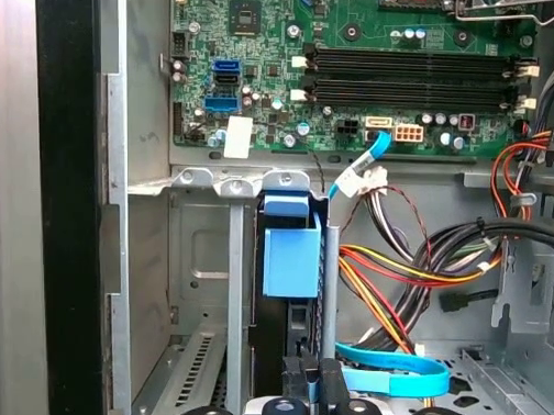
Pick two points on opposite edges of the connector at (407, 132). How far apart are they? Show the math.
Real size: about 1.9 cm
Edges: (395, 132), (423, 132)
Size in the image = 423 - 395 = 28 px
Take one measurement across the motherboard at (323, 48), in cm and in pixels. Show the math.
Real size: about 24.3 cm
Edges: (172, 48), (532, 48)
Size in the image = 532 - 172 = 360 px
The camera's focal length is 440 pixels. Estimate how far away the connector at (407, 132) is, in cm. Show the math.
Depth = focal length * real size / size in the image = 440 * 1.9 / 28 = 29.9 cm
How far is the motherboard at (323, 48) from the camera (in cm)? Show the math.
Depth = focal length * real size / size in the image = 440 * 24.3 / 360 = 29.7 cm
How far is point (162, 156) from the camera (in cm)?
28.4
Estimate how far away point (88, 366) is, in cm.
15.0
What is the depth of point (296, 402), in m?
0.114
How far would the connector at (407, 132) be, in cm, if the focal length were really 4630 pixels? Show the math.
Depth = focal length * real size / size in the image = 4630 * 1.9 / 28 = 314.2 cm
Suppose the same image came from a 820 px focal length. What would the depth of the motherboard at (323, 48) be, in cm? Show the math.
Depth = focal length * real size / size in the image = 820 * 24.3 / 360 = 55.4 cm
